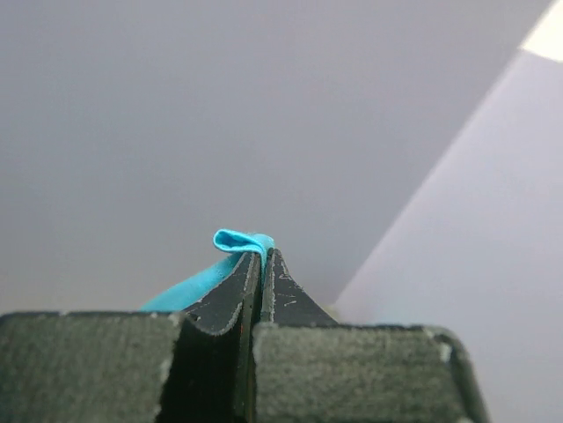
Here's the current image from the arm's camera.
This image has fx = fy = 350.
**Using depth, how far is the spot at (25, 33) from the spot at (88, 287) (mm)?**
about 436 millimeters

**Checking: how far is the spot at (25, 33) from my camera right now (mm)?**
about 390 millimeters

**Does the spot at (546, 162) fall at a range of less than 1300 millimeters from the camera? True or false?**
true

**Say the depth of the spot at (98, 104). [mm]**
about 467 millimeters

